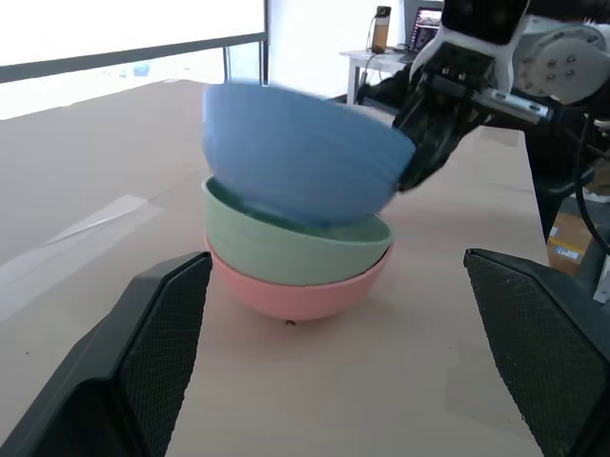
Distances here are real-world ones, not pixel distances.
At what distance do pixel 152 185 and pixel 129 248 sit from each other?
12.3 cm

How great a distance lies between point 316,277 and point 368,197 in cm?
5.4

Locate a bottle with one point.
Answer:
(380,29)

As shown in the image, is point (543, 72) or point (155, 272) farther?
point (543, 72)

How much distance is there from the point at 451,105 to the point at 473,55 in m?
0.03

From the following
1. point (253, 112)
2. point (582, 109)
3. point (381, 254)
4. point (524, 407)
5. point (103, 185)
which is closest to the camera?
point (524, 407)

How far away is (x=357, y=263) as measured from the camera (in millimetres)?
219

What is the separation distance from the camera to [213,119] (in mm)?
200

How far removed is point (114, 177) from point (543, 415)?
476mm

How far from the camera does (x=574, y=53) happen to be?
0.28 meters

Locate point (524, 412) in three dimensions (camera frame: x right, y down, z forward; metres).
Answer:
(0.044, 0.037, 0.075)

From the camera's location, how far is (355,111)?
0.18 m

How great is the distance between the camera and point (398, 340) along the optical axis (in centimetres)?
26.0

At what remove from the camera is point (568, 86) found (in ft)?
0.96

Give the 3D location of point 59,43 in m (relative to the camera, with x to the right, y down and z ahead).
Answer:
(-0.574, -0.438, 0.868)

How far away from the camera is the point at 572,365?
6.2 centimetres

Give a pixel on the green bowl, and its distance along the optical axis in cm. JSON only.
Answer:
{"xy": [286, 246], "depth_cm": 20.4}

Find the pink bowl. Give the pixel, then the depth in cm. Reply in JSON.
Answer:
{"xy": [294, 292], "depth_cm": 21.9}

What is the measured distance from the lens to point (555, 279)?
0.240 ft

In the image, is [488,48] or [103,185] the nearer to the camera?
[488,48]
